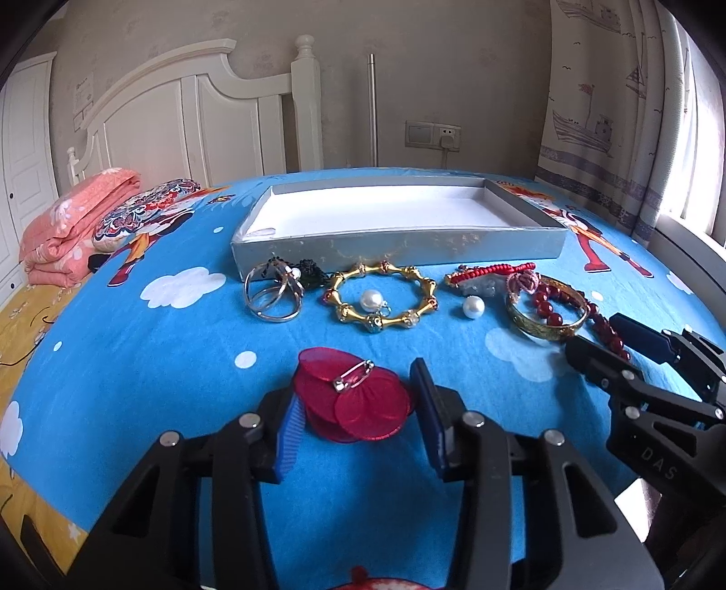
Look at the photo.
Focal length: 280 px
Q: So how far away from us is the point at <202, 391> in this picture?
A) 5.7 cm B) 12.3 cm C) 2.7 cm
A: B)
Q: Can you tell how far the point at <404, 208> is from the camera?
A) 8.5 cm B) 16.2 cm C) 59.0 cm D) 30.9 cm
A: D)
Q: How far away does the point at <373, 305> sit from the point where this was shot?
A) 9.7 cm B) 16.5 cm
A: B)
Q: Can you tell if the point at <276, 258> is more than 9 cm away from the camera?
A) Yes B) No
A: A)
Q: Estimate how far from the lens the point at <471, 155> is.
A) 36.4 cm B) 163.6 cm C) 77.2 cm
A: C)
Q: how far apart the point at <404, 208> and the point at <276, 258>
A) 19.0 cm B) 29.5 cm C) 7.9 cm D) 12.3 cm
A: A)
